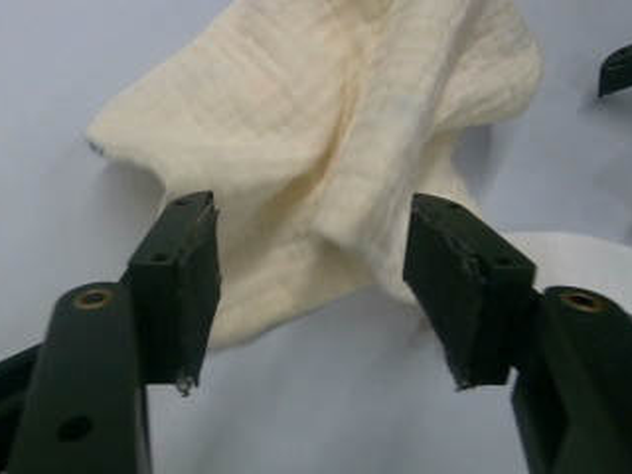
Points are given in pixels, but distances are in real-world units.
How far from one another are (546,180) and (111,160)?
205mm

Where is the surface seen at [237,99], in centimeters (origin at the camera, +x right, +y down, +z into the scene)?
(-3.4, -6.0, 18.4)

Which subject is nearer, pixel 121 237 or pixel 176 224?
pixel 176 224

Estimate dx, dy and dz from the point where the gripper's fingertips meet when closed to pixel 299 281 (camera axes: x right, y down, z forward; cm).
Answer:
(-0.4, 2.2, 6.1)

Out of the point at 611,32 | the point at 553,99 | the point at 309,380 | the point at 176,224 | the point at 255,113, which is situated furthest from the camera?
the point at 611,32

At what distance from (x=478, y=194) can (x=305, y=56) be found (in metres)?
0.10

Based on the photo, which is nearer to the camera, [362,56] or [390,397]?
[390,397]

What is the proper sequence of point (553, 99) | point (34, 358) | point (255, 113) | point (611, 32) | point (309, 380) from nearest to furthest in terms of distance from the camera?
1. point (34, 358)
2. point (309, 380)
3. point (255, 113)
4. point (553, 99)
5. point (611, 32)

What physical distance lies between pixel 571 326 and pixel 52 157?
0.19 m

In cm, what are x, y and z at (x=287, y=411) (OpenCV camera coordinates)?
(-1.0, 6.1, 15.0)

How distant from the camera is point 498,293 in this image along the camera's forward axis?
0.07 m

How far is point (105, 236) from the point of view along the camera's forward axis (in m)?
0.16

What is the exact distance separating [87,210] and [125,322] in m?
0.12

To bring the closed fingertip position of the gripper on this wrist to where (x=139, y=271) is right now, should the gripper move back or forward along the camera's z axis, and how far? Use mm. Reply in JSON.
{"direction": "back", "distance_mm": 34}

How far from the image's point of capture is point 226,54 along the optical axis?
7.66 inches

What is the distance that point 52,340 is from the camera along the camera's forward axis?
0.199 feet

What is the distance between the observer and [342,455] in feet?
0.48

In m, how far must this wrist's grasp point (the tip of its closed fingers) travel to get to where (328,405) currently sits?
0.08

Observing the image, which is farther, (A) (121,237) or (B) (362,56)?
(B) (362,56)

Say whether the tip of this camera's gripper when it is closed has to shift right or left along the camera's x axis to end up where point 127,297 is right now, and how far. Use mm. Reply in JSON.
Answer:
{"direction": "left", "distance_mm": 29}

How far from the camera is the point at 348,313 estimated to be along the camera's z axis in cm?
17.0

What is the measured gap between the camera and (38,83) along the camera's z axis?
188mm

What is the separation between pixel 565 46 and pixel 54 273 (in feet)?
0.99

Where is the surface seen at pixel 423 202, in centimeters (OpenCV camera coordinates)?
(2.5, -0.8, 10.3)

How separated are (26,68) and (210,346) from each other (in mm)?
159

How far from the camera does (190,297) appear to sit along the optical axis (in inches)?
3.15

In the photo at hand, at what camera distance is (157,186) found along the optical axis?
0.18m
